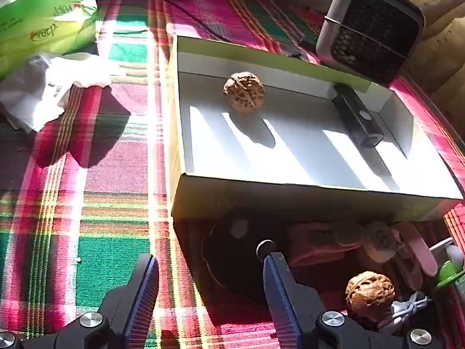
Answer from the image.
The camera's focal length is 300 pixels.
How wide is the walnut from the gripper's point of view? 1.1 in
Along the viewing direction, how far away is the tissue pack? 7.2 in
